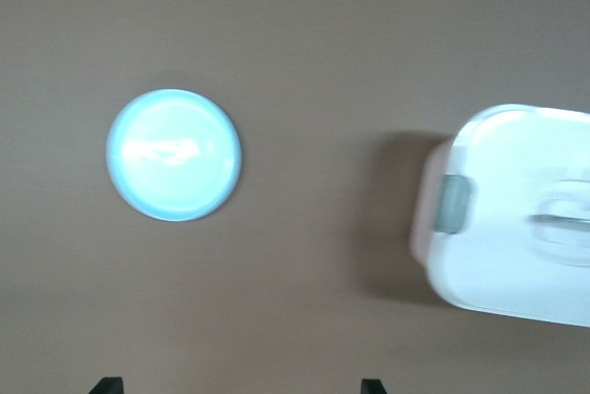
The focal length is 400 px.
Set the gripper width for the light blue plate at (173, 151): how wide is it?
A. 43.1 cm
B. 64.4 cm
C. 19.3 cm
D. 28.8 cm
C
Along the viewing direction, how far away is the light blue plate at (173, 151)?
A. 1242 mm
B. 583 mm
B
